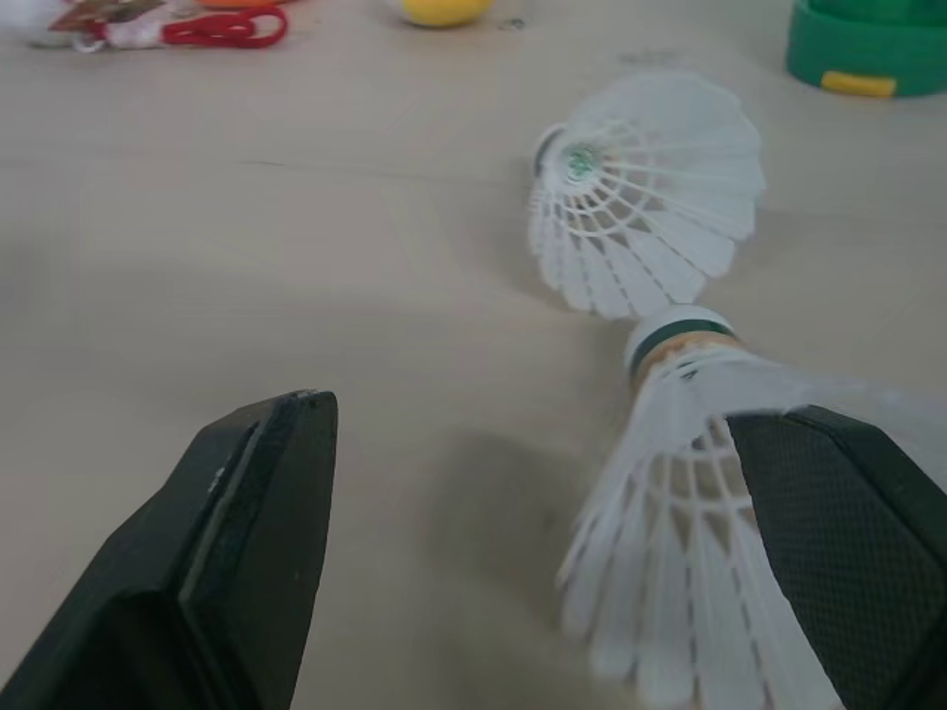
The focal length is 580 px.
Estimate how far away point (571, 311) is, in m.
0.168
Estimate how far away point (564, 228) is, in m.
0.183
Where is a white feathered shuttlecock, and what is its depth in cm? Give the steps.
Position in the image: (648, 185)
Edge pixels: (531, 195), (756, 195)
Span in pixels = 756 - 531 = 225 px
Real span ~ 6.9 cm
Distance = focal length * real span / span in pixels = 580 * 6.9 / 225 = 17.8 cm
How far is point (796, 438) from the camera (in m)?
0.080
